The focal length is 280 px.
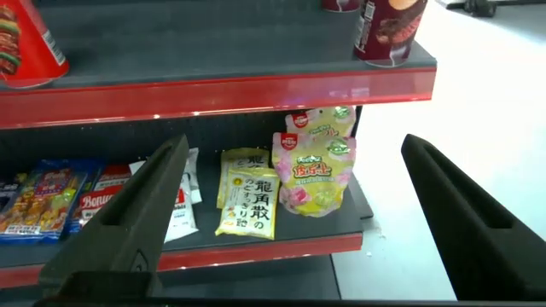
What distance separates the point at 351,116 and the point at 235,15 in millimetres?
298

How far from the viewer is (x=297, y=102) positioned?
13.09 inches

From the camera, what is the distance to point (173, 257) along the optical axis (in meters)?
0.63

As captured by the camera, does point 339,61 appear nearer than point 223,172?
Yes

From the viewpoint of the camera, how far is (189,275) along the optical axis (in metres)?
0.79

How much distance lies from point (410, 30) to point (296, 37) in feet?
0.48

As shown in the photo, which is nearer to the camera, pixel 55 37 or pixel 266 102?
pixel 266 102

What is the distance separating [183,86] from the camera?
311 millimetres

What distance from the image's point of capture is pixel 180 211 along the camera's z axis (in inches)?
25.99

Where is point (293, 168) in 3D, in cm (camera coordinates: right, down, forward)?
(4.7, 3.5, 61.2)

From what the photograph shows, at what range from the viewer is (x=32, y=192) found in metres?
0.69

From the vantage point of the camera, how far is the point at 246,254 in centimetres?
65.0

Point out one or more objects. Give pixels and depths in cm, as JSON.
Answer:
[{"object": "yellow packet", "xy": [246, 205], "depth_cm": 68.2}]

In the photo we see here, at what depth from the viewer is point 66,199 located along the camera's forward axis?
678mm

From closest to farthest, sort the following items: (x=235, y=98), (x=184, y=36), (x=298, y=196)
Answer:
(x=235, y=98) → (x=184, y=36) → (x=298, y=196)

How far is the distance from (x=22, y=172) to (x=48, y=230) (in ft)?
0.91

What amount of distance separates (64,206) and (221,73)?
0.60 meters

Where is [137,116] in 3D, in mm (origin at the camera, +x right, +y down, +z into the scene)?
(-151, -41, 318)
